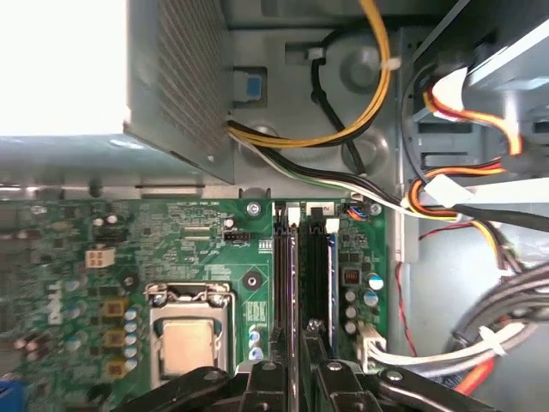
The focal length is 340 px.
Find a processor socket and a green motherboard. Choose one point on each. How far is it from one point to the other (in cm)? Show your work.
Processor socket: pixel (193, 336), depth ≈ 19.9 cm
Green motherboard: pixel (92, 269), depth ≈ 20.4 cm
Difference in the image plane ≈ 7.3 cm
Depth difference = 20.4 - 19.9 = 0.5 cm
Distance = √(difference in the image plane² + depth difference²) = √(7.3² + 0.5²) = 7.3 cm
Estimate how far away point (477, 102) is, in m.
0.160
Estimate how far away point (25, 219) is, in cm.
20.6
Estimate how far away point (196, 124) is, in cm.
12.0
